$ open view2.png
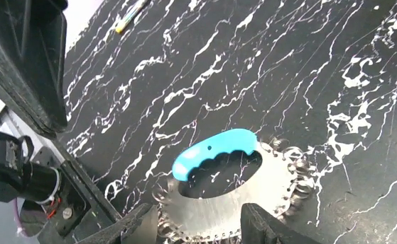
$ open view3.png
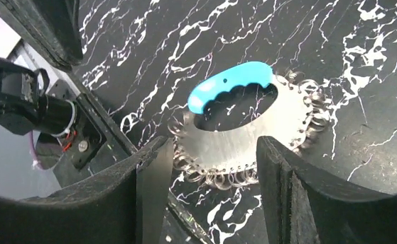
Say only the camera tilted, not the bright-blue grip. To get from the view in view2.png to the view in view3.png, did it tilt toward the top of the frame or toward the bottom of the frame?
toward the bottom of the frame
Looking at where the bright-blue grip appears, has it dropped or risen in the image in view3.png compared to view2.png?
risen
